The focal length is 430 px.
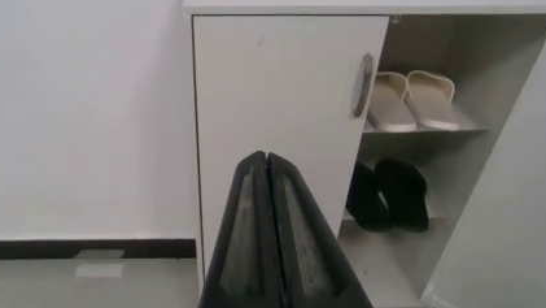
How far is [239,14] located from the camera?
0.487 metres

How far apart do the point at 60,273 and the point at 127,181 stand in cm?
33.3

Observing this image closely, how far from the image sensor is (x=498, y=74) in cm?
70.5

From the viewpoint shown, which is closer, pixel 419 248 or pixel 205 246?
pixel 205 246

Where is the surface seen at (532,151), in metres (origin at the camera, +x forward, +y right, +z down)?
(0.664, 0.387, -0.002)

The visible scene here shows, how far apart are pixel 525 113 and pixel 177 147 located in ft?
2.088

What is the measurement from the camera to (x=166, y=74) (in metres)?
0.820

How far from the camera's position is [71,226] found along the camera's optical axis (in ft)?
3.310

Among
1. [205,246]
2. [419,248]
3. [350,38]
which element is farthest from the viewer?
[419,248]

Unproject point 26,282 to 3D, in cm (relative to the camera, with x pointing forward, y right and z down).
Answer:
(99.0, -63.0, 32.7)

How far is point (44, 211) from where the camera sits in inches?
38.25

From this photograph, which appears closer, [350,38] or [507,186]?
[350,38]

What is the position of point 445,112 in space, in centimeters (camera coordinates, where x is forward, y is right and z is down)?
(73.3, 28.5, -6.8)

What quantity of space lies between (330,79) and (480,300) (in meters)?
0.574

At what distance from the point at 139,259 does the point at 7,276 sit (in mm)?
340

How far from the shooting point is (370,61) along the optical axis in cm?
54.3

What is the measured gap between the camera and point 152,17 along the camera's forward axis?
75.7cm

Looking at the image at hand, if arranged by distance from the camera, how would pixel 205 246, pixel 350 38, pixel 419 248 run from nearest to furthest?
pixel 350 38 < pixel 205 246 < pixel 419 248

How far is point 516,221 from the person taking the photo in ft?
2.378

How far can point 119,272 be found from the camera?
104.4 cm

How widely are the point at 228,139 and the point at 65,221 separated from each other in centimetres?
65.0

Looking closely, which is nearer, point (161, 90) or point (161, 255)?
point (161, 90)

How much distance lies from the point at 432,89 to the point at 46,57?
712 mm
